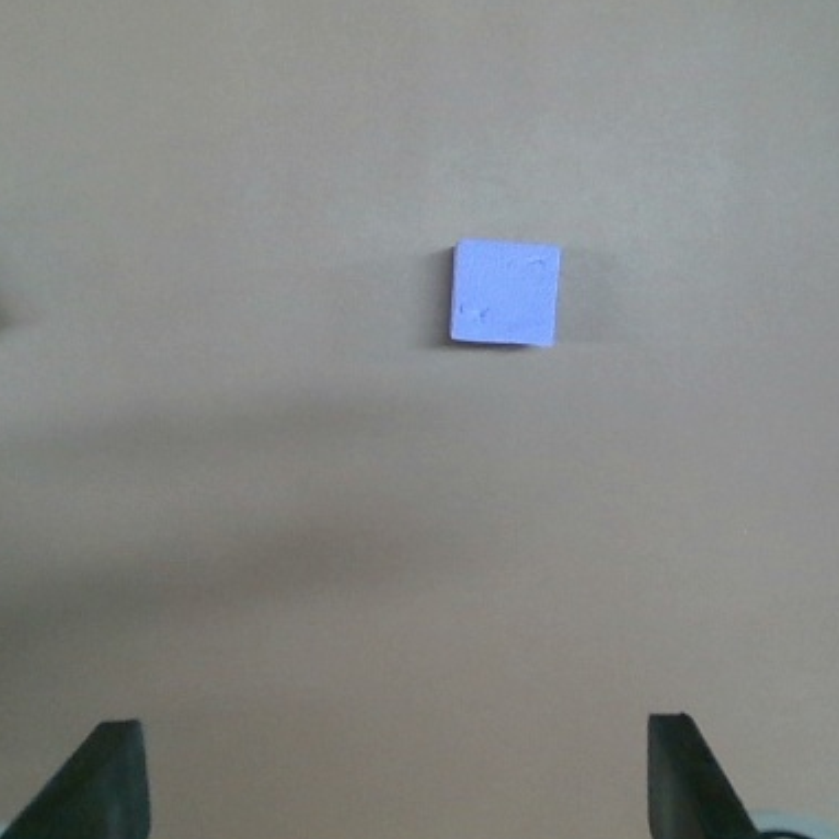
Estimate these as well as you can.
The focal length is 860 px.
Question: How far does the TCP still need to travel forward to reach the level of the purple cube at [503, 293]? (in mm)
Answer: approx. 353 millimeters

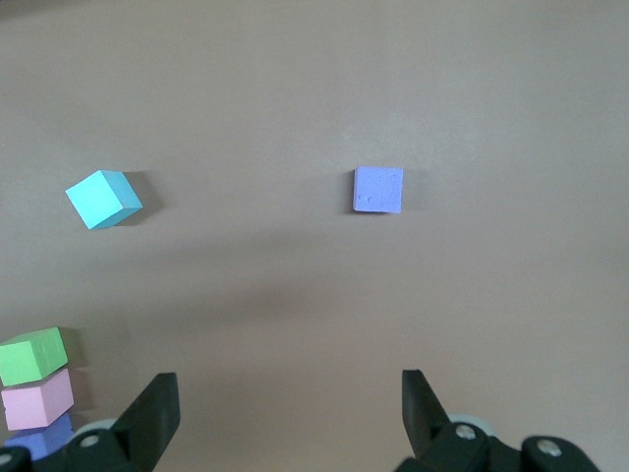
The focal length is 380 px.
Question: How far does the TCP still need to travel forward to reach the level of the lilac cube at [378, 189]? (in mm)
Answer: approx. 356 millimeters

